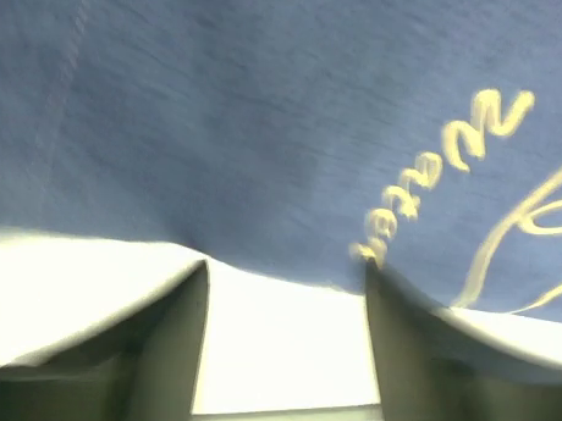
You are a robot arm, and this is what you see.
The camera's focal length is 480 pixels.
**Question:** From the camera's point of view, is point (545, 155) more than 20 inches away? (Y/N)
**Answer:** N.

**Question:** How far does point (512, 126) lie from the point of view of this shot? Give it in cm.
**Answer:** 16.9

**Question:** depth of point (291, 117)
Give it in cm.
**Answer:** 14.6

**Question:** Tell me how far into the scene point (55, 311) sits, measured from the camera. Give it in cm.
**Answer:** 19.1

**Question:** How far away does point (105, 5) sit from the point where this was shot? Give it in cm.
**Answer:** 11.2

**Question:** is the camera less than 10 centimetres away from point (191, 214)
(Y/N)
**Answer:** N.

